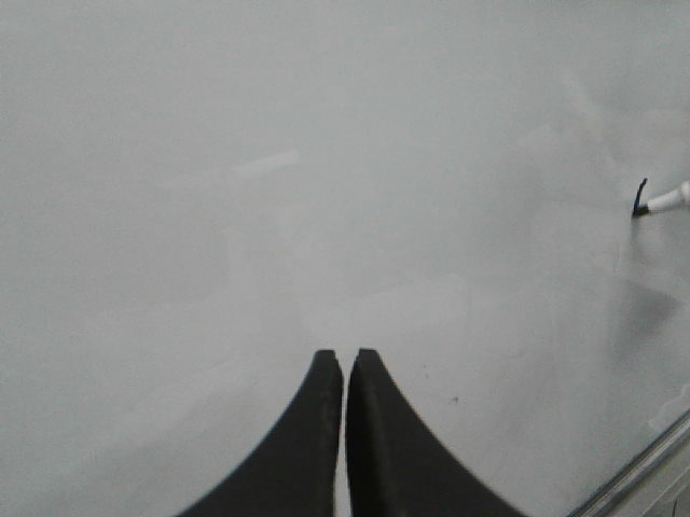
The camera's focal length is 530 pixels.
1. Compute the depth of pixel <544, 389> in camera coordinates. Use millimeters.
254 millimeters
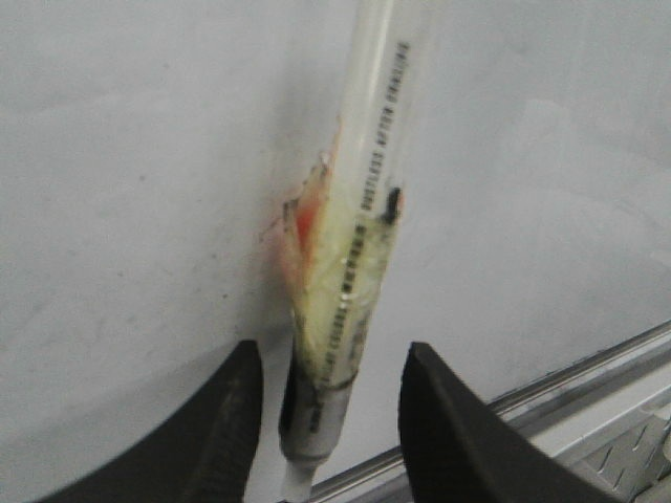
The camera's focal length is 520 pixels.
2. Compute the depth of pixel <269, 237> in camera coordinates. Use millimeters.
121 millimeters
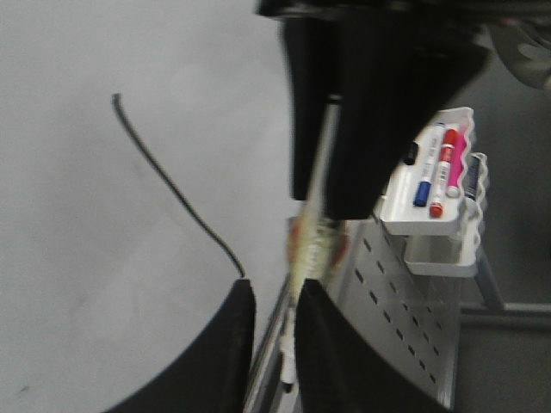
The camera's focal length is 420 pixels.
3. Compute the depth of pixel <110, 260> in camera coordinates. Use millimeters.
214 millimeters
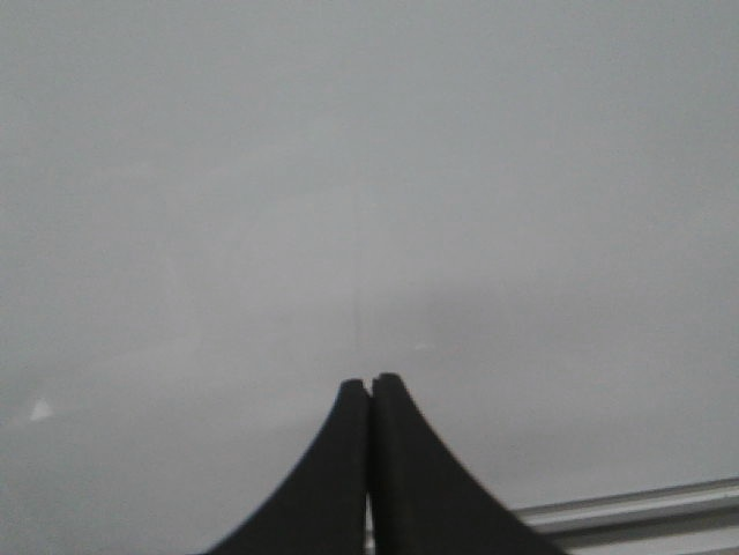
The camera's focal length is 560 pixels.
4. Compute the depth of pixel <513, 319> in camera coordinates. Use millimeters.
247 millimeters
